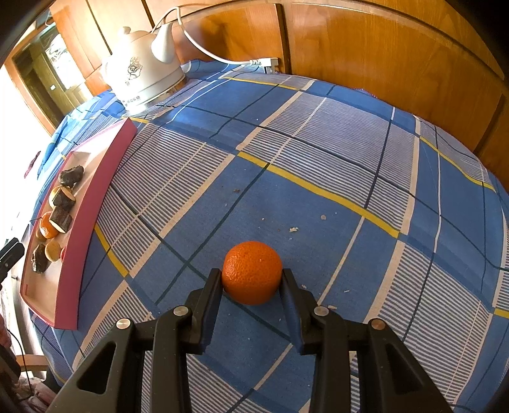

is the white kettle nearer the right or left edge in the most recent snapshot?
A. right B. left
B
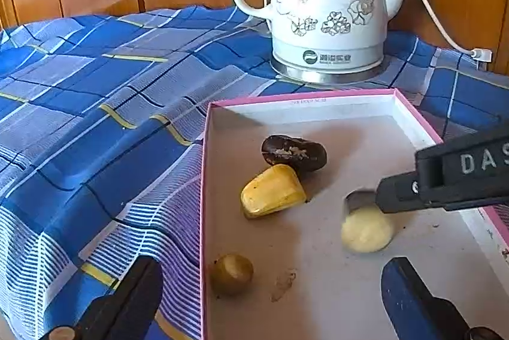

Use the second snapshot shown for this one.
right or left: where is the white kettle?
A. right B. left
A
